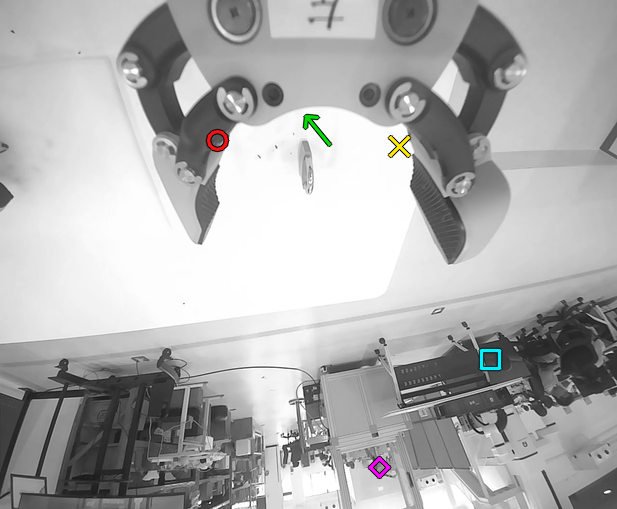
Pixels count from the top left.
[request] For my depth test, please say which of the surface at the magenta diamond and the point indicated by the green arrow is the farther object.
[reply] The surface at the magenta diamond.
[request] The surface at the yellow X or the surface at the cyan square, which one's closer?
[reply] The surface at the yellow X.
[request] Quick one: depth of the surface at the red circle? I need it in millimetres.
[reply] 75 millimeters.
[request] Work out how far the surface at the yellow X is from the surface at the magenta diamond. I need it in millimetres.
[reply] 3195 millimeters.
